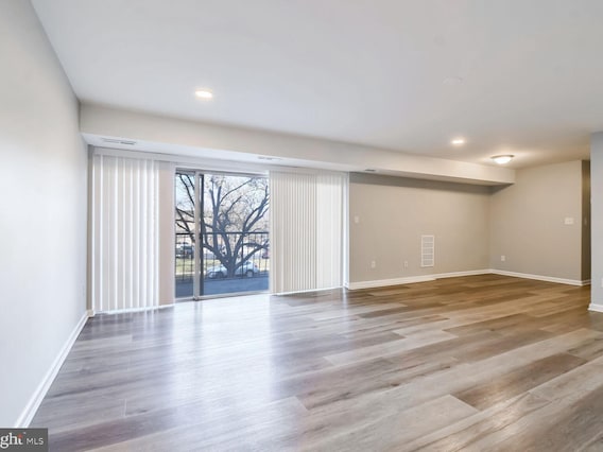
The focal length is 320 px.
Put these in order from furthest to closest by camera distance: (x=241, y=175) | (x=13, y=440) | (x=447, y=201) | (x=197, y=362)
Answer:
(x=447, y=201), (x=241, y=175), (x=197, y=362), (x=13, y=440)

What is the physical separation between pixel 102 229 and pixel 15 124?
9.36 feet

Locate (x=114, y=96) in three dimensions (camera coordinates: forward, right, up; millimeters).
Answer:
(3443, -1950, 1359)

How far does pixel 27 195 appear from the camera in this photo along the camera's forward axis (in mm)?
1999

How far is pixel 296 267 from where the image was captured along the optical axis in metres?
5.70

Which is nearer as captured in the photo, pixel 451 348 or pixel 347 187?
pixel 451 348

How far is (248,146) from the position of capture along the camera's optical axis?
4542 millimetres

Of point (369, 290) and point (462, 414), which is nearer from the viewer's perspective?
point (462, 414)

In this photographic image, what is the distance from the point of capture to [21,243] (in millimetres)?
1937

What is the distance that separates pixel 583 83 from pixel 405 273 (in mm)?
4444

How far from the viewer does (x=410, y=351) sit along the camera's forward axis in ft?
9.95

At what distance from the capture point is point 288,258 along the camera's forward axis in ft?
18.4

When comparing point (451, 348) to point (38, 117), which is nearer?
point (38, 117)

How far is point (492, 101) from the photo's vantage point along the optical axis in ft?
11.0

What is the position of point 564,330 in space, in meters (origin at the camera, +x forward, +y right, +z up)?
(3.58, 3.03, -1.20)

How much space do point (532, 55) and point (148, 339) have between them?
4.38m

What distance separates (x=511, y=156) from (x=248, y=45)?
5370mm

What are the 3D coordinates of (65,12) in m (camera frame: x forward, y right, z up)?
(2.12, -1.50, 1.37)

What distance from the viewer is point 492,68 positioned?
2.66m

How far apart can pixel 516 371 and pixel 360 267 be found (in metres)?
3.64

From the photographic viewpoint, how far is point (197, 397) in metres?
2.29

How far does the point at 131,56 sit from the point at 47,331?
2209mm

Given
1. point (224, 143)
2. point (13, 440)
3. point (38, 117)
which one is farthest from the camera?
point (224, 143)
